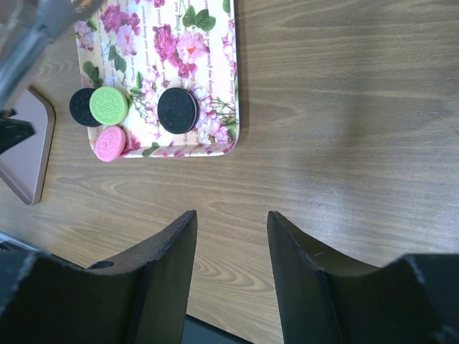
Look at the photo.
If the green round cookie seen at column 107, row 103 were moved to the opposite side of the gripper, would it then be to the right of the gripper from the camera's view?
yes
Would the NumPy slice img[:, img.shape[1] // 2:] include the green round cookie seen at column 107, row 103?
no
If this image were rotated 180 degrees, which side of the gripper would the pink round cookie seen at column 110, row 142 be on, left or right?
right
Want the pink round cookie seen at column 110, row 142 farther from the image centre? Push it from which side, right or left?
right
